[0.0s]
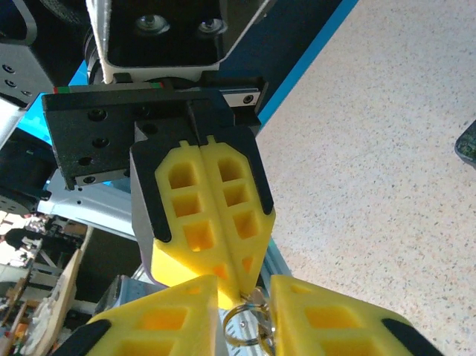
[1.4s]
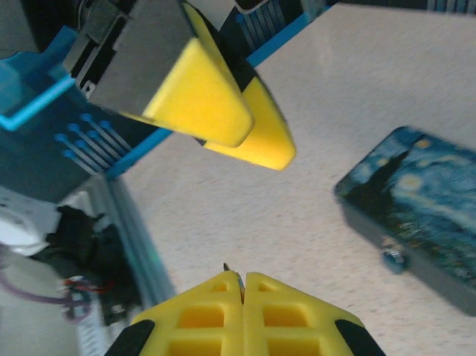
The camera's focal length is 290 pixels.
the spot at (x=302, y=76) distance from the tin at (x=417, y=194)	41.0 centimetres
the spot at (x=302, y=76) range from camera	62.7 centimetres
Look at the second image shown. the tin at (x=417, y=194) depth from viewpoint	29.8 centimetres
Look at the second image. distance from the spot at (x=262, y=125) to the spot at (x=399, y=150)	23.5 centimetres
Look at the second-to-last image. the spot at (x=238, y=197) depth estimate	12.0 centimetres
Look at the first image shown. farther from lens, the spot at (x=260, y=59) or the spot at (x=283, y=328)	The spot at (x=260, y=59)
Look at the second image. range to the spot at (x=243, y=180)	51.8 centimetres
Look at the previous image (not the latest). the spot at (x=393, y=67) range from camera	45.7 centimetres
